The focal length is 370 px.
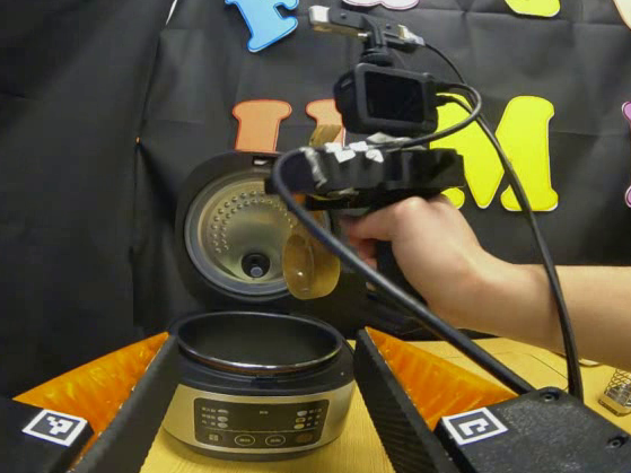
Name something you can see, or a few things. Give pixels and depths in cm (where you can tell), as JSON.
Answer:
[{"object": "small wire chopstick holder", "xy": [625, 388]}, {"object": "round grey-and-silver rice cooker", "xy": [259, 383], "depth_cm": 27.9}]

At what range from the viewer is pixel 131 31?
77.6cm

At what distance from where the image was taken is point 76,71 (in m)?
0.664

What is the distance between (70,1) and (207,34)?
449mm

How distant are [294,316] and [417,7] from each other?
2.909 ft

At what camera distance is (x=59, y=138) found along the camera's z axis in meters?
0.664

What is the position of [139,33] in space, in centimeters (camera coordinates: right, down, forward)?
(-51.7, -67.5, 80.2)

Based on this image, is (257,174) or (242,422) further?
(257,174)

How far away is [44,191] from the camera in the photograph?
0.656 meters

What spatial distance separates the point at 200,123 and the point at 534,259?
34.92 inches

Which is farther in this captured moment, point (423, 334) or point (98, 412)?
point (423, 334)

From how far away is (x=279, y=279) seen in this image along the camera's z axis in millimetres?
476

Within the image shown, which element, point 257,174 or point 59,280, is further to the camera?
point 59,280

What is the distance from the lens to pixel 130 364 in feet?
0.385

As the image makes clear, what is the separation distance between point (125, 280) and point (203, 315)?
0.563 metres

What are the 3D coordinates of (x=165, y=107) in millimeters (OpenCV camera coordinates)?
(-404, -389, 845)

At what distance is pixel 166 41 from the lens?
0.873 meters

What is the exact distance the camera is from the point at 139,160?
846 millimetres
